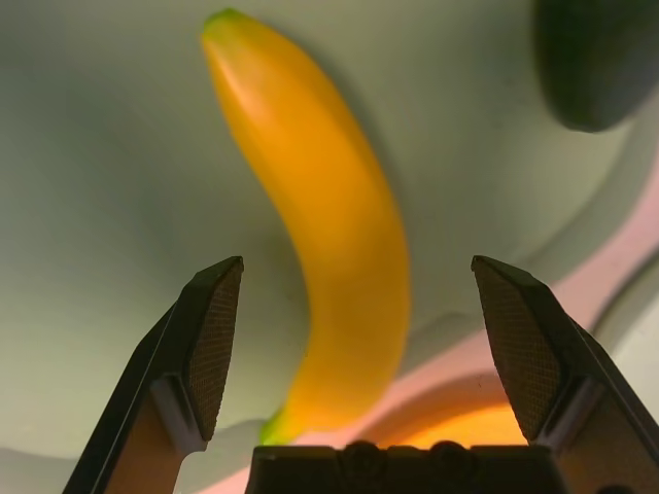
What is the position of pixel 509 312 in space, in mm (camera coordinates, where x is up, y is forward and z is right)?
(-17, 103, 47)

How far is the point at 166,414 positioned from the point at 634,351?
0.258m

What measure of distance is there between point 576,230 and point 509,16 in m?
0.106

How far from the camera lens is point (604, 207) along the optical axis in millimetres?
195

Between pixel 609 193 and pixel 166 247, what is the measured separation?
20.0cm

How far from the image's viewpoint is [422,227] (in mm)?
166

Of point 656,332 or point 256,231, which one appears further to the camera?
point 656,332

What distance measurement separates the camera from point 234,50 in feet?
0.369

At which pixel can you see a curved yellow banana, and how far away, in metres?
(324, 225), 0.133 metres

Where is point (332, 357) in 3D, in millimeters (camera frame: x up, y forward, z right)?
(-44, 160, 3)

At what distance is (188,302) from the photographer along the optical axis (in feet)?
0.324

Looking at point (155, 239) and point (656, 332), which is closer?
point (155, 239)

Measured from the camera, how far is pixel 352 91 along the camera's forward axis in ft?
0.452

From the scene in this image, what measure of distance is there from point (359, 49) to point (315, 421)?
14.5 centimetres

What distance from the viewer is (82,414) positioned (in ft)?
0.492

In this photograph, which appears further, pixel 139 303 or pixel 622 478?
pixel 139 303

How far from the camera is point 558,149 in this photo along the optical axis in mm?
173

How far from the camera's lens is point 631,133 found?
0.603 feet
